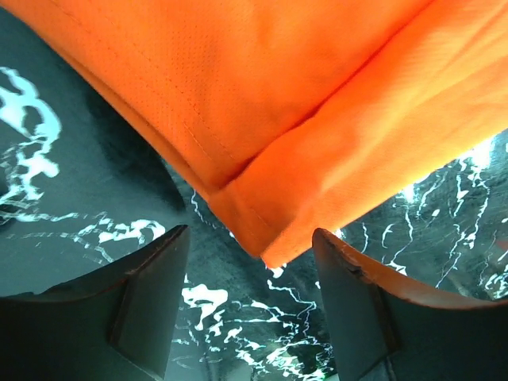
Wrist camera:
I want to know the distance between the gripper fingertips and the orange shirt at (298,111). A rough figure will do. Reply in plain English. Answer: Looks like 6 centimeters.
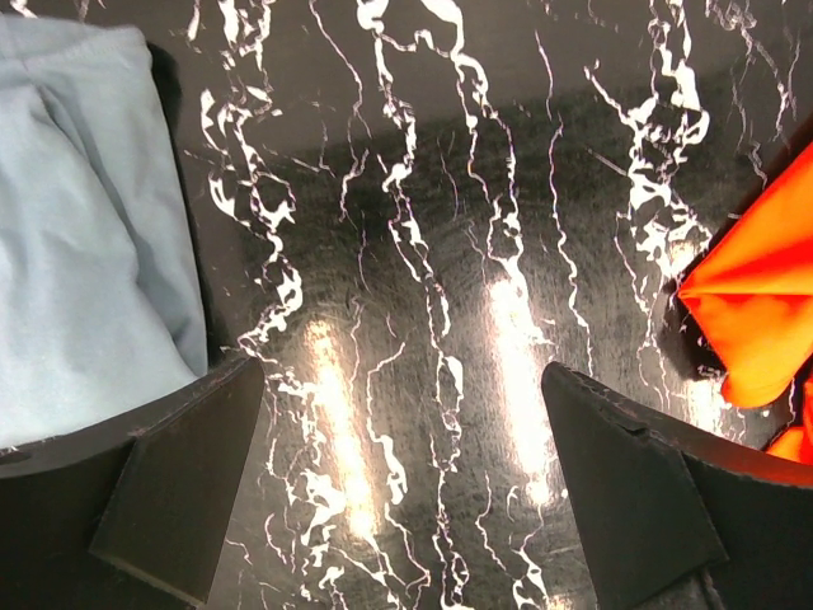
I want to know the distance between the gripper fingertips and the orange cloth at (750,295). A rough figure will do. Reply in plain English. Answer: Looks like 28 centimeters.
